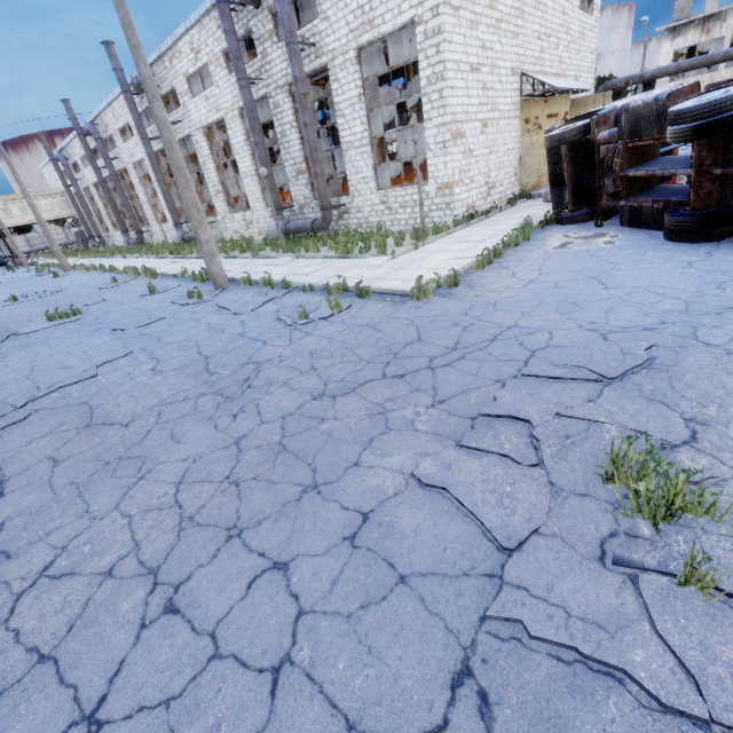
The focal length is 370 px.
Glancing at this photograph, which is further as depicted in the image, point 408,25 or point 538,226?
point 408,25

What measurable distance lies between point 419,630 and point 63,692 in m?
2.26

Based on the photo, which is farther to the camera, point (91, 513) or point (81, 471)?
point (81, 471)

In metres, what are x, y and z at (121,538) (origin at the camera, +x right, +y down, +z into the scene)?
(-2.22, 1.56, 3.32)

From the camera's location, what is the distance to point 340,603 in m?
2.48

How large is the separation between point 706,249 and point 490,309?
16.3ft

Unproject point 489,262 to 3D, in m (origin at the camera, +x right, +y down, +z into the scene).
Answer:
(3.08, -2.59, 9.17)

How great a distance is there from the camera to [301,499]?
3363 mm

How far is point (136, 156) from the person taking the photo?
101 ft

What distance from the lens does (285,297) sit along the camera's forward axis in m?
9.89

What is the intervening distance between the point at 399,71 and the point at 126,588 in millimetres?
39668

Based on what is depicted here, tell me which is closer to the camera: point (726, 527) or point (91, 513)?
point (726, 527)

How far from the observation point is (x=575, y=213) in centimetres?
1155

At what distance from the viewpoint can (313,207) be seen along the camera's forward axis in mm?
19859

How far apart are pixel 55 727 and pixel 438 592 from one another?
7.82ft

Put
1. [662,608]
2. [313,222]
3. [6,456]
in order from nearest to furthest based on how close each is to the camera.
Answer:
[662,608]
[6,456]
[313,222]

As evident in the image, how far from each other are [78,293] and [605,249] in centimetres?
2070

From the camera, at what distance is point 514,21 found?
1534 cm

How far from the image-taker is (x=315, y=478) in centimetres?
358

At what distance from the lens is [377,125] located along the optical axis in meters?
34.9

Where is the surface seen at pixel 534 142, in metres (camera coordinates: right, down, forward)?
(8.28, -11.04, 18.08)

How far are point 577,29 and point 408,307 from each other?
24402 millimetres

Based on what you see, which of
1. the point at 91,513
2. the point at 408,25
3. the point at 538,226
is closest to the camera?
the point at 91,513
